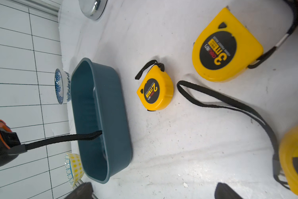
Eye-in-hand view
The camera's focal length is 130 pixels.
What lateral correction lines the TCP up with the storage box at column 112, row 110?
left 8.3 centimetres
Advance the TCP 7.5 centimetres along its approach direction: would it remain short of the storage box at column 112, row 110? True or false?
true
